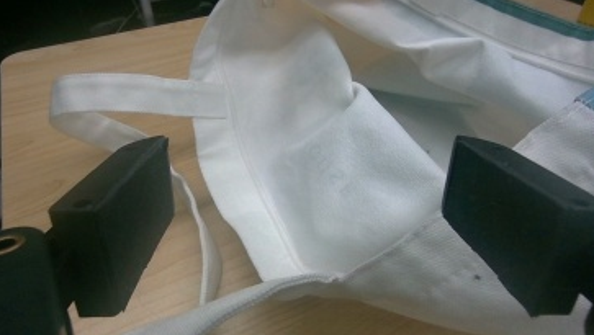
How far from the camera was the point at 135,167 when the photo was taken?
84 millimetres

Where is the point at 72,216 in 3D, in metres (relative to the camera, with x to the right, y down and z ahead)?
(-0.044, 0.010, 0.067)

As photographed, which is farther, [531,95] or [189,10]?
[189,10]

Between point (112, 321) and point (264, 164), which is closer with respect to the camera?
point (112, 321)

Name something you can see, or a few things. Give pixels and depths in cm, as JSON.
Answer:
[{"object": "white bag cloth", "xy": [331, 118], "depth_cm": 23.1}, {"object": "white bag strap", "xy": [135, 97], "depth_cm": 21.2}]

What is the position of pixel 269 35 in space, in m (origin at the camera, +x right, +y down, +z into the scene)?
(-0.022, -0.104, 0.277)

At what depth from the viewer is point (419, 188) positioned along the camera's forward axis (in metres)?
0.187

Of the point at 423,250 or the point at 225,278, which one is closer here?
the point at 423,250

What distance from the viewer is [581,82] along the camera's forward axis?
0.814ft

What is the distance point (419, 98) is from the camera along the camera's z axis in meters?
0.326

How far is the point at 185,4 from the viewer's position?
182.6 centimetres

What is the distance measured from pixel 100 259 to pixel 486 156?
0.091m

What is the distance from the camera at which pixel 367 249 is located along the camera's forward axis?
17.8 centimetres

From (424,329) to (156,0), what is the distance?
5.839 ft

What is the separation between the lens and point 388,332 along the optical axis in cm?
20.1

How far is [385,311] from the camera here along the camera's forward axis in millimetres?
210

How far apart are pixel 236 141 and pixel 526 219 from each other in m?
0.199

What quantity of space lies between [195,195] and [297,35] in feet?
0.484
